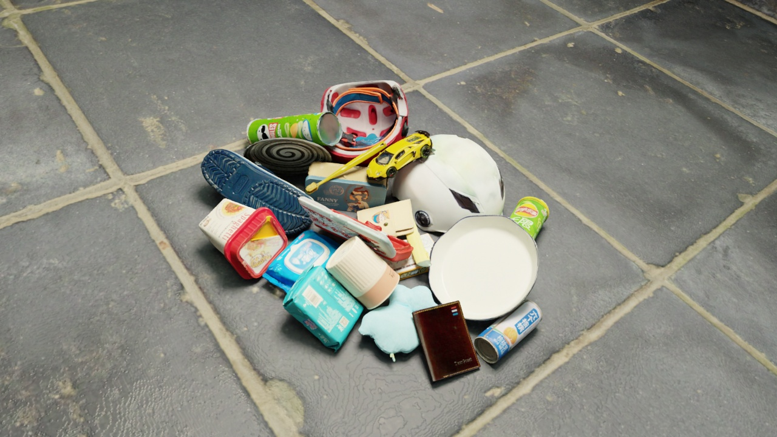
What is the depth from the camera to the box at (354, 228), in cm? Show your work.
Opposite edges: (297, 200), (411, 254)
Actual size across the view ≈ 23.4 cm
Size in the image = sqrt((411 - 297)^2 + (254 - 200)^2) = 126 px
Focal length ≈ 560 px
Distance from the camera = focal length * actual size / size in the image = 560 * 23.4 / 126 = 104.0 cm
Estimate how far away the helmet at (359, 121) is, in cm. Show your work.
Opposite edges: (319, 110), (408, 110)
Actual size across the view ≈ 20.1 cm
Size in the image = 408 - 319 = 89 px
Distance from the camera = focal length * actual size / size in the image = 560 * 20.1 / 89 = 126.5 cm
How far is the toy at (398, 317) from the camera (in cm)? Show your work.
Opposite edges: (430, 290), (376, 345)
Actual size across the view ≈ 13.6 cm
Size in the image = sqrt((430 - 376)^2 + (345 - 290)^2) = 77 px
Distance from the camera = focal length * actual size / size in the image = 560 * 13.6 / 77 = 98.9 cm
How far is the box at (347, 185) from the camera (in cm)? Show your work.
Opposite edges: (304, 182), (386, 193)
Actual size across the view ≈ 17.3 cm
Size in the image = sqrt((386 - 304)^2 + (193 - 182)^2) = 83 px
Distance from the camera = focal length * actual size / size in the image = 560 * 17.3 / 83 = 116.7 cm
